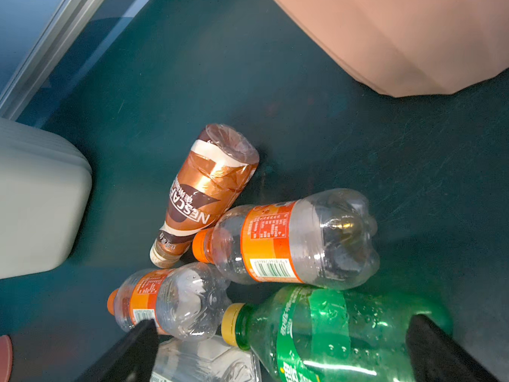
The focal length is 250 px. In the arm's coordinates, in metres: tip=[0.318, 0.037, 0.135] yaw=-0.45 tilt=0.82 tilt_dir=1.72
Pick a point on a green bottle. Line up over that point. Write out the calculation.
Green bottle: at (325, 338)
Going straight down, the gripper lands at: (334, 293)
Offset right in the picture ≈ -0.003 m
Offset up in the picture ≈ -0.022 m
Picture right, in the arm's axes = (cos(yaw), sin(yaw)) = (cos(-0.45), sin(-0.45)) = (0.900, -0.435)
Picture up, in the arm's axes = (-sin(yaw), cos(yaw)) = (0.435, 0.900)
Move = offset right × picture right + offset up × picture up = -0.003 × (0.900, -0.435) + (-0.022) × (0.435, 0.900) = (-0.012, -0.018) m
New position = tip + move = (0.318, 0.037) + (-0.012, -0.018) = (0.306, 0.019) m
Distance to move = √((-0.012)² + (-0.018)²) = 0.022 m
Lined up already (within 0.02 m)? 0.022 ≥ 0.02, so no
